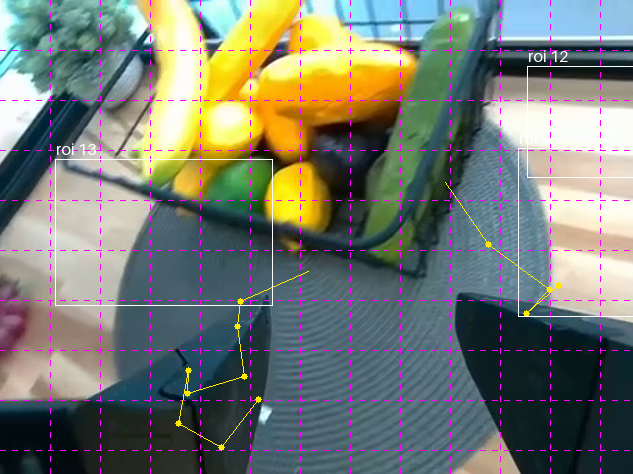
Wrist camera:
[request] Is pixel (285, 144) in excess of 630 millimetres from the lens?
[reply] no
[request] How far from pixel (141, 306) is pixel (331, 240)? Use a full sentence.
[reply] Between pixel (331, 240) and pixel (141, 306), the distance is 271 millimetres.
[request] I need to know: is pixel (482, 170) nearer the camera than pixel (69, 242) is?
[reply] yes
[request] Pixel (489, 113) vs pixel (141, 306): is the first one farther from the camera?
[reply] no
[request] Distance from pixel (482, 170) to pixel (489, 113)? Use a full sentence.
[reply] The distance of pixel (489, 113) from pixel (482, 170) is about 56 millimetres.
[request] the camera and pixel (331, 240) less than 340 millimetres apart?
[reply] yes
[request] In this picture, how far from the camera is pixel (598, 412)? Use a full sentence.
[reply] Pixel (598, 412) has a depth from the camera of 59 millimetres.
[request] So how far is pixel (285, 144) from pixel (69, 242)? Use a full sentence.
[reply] The distance from pixel (285, 144) to pixel (69, 242) is 298 millimetres.
